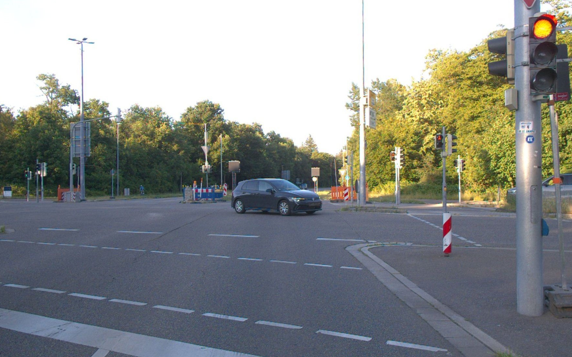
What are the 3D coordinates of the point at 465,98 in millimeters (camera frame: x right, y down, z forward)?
(18092, -7668, 52836)

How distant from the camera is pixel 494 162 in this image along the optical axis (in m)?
42.5

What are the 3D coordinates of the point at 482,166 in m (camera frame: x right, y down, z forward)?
(16.58, -0.95, 44.32)

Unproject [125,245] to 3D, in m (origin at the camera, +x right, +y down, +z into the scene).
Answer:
(-3.71, 1.48, 12.12)

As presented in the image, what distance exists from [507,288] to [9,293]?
22.0ft

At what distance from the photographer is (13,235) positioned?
14.9 m

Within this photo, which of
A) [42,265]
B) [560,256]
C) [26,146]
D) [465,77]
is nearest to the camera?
[42,265]

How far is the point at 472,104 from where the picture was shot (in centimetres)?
5194

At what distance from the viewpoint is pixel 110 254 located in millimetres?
10647

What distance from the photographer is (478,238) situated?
13032 millimetres

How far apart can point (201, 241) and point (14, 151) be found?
64.3m

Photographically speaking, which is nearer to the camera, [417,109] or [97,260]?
[97,260]

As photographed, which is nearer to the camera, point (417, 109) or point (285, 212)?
point (285, 212)

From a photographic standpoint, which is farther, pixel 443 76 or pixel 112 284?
pixel 443 76

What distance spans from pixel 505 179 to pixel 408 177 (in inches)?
729

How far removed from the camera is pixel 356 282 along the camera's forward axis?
7.82 meters

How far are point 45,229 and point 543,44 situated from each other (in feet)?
49.9

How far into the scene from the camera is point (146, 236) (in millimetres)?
14151

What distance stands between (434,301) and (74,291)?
479 centimetres

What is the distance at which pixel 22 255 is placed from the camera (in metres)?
10.6

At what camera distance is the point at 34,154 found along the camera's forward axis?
64.5 metres

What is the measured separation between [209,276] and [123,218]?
1309cm

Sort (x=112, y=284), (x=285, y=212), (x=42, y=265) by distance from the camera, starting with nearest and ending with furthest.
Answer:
(x=112, y=284), (x=42, y=265), (x=285, y=212)
